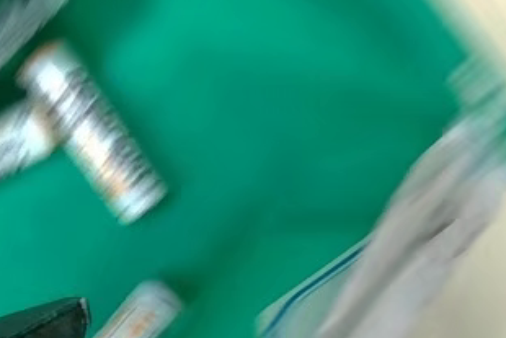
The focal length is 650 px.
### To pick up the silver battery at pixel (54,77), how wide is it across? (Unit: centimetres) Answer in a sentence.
The real width of the silver battery at pixel (54,77) is roughly 1.8 centimetres.

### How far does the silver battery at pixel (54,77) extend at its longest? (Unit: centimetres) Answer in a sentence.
The real-world length of the silver battery at pixel (54,77) comes to approximately 5.4 centimetres.

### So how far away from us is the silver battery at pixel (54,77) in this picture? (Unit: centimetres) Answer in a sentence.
Seen from the camera, the silver battery at pixel (54,77) lies at a depth of 18.0 centimetres.

